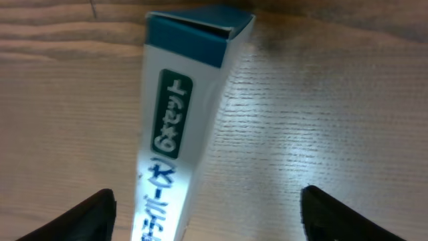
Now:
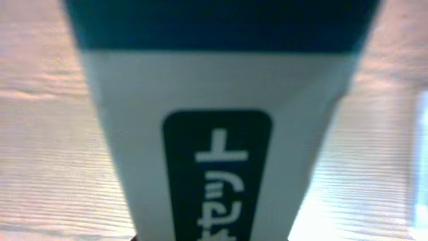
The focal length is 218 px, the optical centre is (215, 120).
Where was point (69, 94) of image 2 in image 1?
out of view
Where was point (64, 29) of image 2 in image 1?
out of view
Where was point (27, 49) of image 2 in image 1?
out of view
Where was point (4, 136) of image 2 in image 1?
out of view
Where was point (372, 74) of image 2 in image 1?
out of view
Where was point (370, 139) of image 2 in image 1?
out of view
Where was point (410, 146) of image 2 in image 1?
out of view
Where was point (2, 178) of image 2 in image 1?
out of view
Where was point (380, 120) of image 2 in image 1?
out of view
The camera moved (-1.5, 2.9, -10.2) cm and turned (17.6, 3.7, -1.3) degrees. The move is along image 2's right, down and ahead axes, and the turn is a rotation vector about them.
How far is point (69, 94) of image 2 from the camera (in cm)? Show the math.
Same point in image 1: out of view, so can't triangulate
Estimated depth ≈ 25.8 cm
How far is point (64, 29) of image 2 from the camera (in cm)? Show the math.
Same point in image 1: out of view, so can't triangulate
Estimated depth ≈ 24.0 cm
